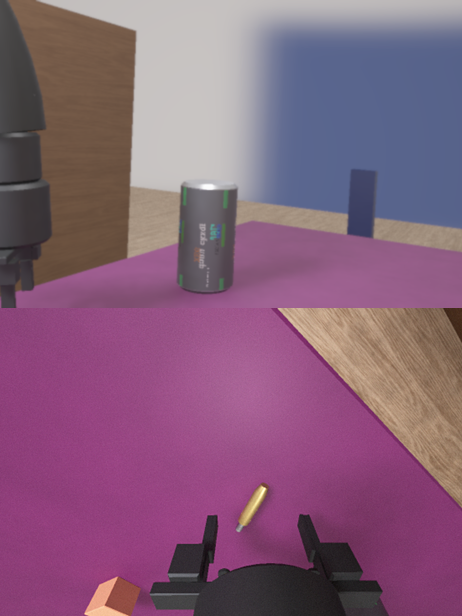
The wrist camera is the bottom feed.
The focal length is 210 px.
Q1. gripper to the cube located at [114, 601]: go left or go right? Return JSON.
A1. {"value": "left"}

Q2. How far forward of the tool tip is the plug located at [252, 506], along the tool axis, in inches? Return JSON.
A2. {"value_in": 0.7}

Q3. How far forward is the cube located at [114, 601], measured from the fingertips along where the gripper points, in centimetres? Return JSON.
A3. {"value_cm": 1.0}

